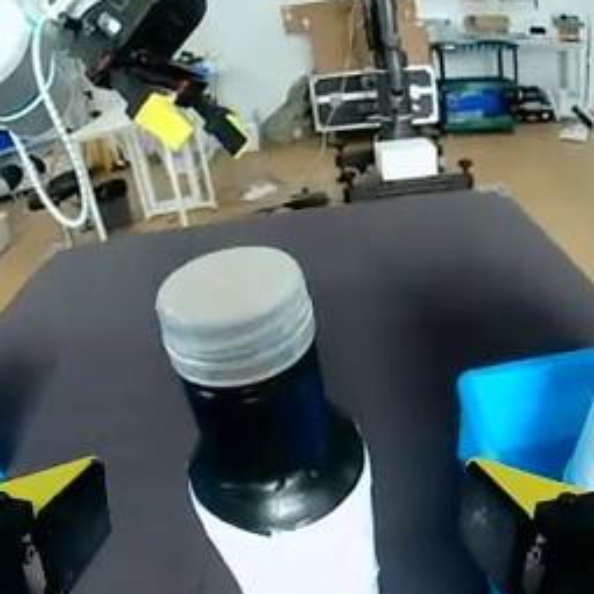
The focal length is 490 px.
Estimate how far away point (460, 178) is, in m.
2.376
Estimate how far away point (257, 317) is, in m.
0.114
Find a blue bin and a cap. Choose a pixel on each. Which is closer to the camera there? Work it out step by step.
Blue bin: at (527, 427), depth ≈ 27.5 cm
Cap: at (236, 322), depth ≈ 11.4 cm
Depths: 11.4 < 27.5
Closer to the camera: cap
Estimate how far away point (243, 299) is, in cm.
11.8
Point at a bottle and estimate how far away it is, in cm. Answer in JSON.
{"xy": [278, 467], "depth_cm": 13.5}
